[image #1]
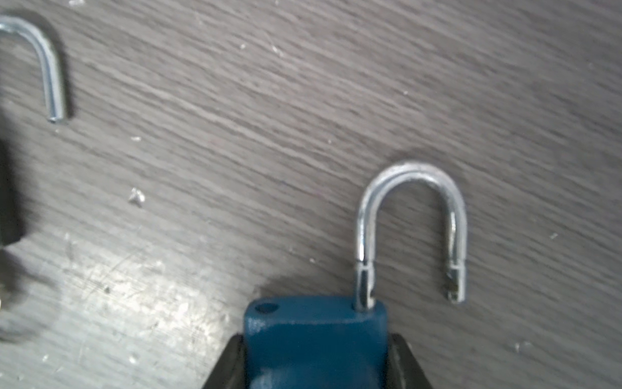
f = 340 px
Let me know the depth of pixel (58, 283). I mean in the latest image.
10.2 centimeters
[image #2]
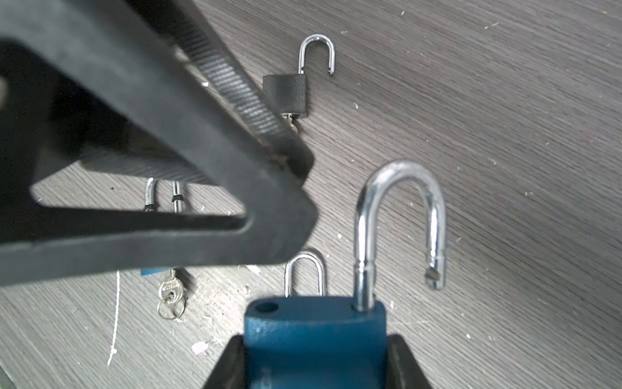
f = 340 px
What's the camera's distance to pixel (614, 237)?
19.0 centimeters
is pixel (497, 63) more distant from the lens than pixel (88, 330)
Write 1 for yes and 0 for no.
0
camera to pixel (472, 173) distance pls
20.9 centimeters
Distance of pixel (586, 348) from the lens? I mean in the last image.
19.0 centimeters
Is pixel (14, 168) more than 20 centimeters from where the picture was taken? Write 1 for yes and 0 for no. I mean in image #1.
0
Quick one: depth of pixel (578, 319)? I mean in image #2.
19.2 centimeters
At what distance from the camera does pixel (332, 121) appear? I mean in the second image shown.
23.3 centimeters
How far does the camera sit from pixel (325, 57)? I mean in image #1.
9.1 centimeters
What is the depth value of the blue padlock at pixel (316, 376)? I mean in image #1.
8.7 centimeters
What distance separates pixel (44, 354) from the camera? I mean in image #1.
10.5 centimeters
